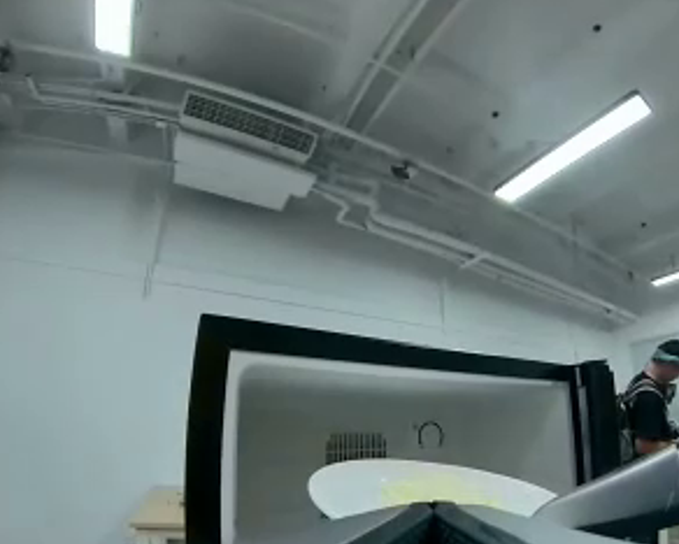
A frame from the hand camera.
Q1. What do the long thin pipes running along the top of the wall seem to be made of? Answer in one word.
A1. Metal

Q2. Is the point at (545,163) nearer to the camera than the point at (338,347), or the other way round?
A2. the point at (338,347)

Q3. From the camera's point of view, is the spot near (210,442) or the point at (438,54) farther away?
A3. the point at (438,54)

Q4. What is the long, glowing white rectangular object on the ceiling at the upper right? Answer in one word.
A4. Light

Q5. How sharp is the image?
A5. The image is somewhat soft and low in resolution, with fine details blurred.

